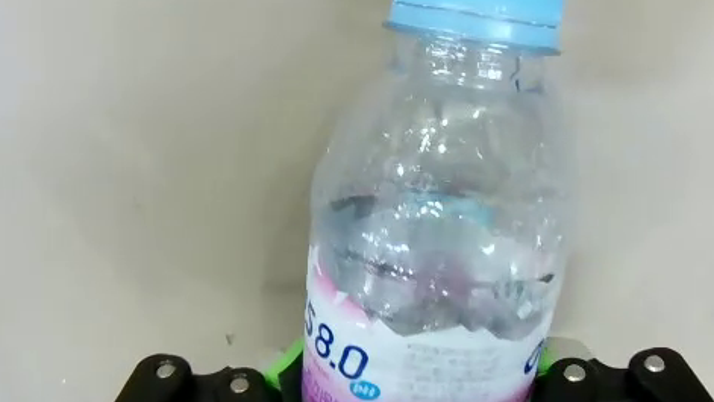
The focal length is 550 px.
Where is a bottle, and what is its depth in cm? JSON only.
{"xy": [435, 267], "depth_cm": 9.3}
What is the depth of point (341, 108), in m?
0.134
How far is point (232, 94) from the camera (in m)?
0.132
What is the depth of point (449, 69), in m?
0.096
